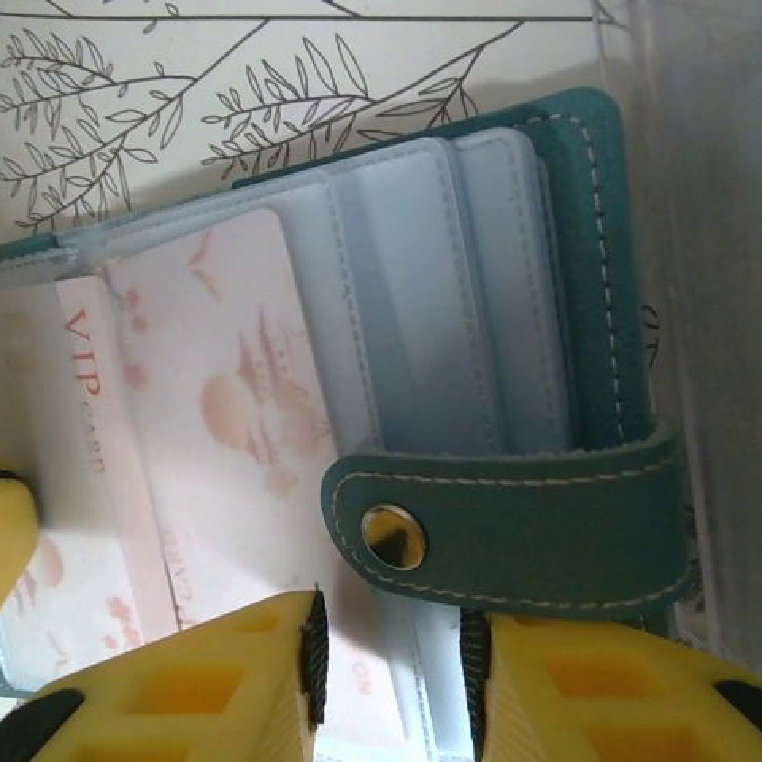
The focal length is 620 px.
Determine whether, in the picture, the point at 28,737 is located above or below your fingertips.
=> below
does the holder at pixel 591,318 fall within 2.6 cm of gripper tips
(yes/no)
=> no
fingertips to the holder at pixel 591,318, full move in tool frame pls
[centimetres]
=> 2.5 cm to the right / 4.5 cm up / 0.6 cm forward
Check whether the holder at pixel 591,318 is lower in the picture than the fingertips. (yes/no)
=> no
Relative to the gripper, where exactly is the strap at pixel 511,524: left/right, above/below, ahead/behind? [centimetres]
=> 1.3 cm to the right / 2.5 cm up / 1.0 cm back
